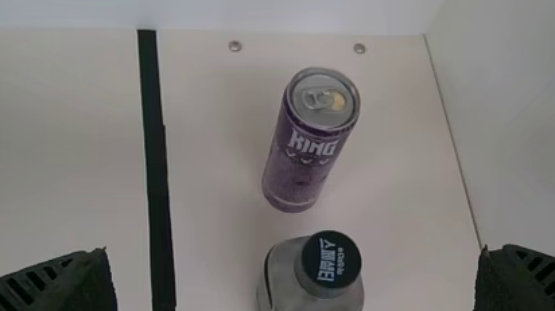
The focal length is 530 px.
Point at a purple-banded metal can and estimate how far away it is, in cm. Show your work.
Position in the image: (319, 113)
Opposite edges: (275, 132), (342, 149)
Span in the image = √((342 − 275)² + (149 − 132)²) = 69 px
Real span ≈ 5.3 cm
Distance from the camera = focal length × real span ÷ span in the image = 530 × 5.3 ÷ 69 = 40.7 cm
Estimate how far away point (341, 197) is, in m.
0.528
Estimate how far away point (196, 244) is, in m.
0.477
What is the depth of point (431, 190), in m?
0.556
